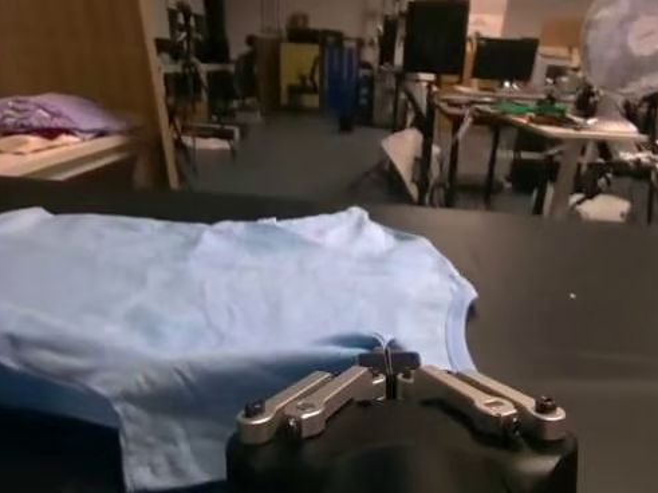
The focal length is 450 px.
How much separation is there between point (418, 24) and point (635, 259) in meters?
1.867

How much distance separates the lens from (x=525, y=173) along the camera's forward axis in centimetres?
364.3

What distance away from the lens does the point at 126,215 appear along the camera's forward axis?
630 millimetres

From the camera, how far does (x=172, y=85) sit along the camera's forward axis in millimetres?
4780

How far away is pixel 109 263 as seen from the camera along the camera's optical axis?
1.562 feet

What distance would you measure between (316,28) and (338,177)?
4.183 metres

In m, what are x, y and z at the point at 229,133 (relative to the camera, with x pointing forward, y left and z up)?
(4.975, 1.073, 1.238)

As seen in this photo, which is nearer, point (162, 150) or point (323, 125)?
point (162, 150)

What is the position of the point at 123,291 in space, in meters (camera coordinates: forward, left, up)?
(0.421, 0.187, -0.041)

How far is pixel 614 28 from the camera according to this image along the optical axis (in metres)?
1.305

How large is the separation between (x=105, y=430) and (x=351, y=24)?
24.631 feet

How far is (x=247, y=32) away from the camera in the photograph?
6.989 meters

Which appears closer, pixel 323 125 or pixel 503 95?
pixel 503 95

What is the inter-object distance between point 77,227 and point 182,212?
131mm

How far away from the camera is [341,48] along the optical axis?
6987mm

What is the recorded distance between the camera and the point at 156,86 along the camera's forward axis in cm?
111.3

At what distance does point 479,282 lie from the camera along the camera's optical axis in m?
0.466

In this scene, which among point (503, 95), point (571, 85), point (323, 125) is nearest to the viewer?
point (571, 85)

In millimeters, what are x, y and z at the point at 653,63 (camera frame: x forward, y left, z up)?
(1272, -990, 559)

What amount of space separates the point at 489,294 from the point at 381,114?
19.504 feet

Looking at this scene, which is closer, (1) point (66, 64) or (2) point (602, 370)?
(2) point (602, 370)

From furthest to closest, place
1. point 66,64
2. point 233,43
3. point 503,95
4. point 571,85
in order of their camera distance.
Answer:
point 233,43
point 503,95
point 571,85
point 66,64

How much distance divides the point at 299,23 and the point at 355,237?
7.217 meters
